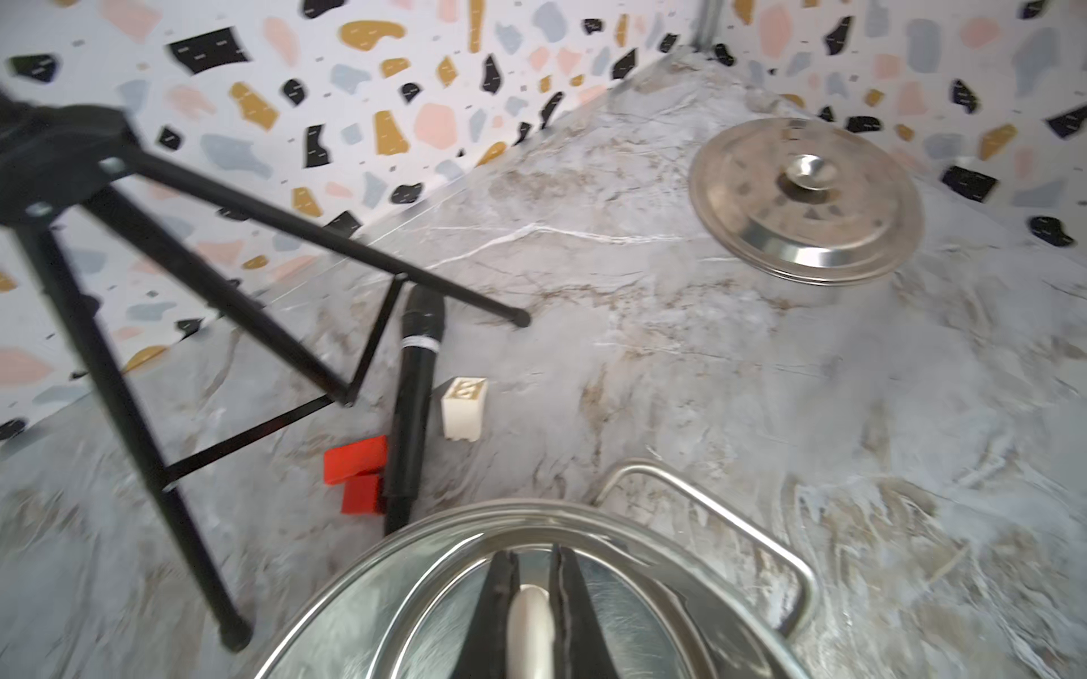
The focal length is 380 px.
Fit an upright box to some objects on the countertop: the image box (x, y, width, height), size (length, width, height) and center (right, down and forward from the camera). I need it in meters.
white block: [441, 377, 46, 64], [0.056, 0.036, 0.036], [-0.073, 0.060, 0.358] m

